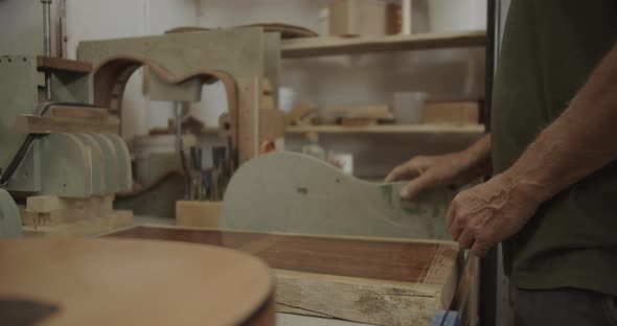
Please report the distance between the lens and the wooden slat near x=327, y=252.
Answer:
4.3 ft.
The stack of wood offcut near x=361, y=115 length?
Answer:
0.8 ft.
